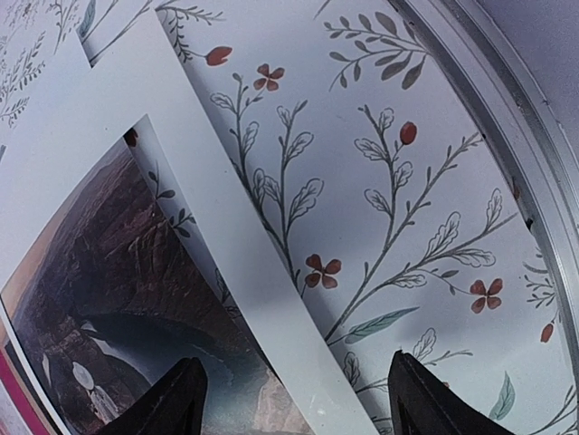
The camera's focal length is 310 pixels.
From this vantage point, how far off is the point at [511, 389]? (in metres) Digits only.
0.092

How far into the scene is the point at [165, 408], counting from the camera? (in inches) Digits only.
2.5

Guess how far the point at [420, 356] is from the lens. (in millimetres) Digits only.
103

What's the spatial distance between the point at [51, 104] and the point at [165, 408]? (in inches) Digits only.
7.5

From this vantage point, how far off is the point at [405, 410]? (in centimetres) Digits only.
7.8

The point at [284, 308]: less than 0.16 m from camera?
Yes.

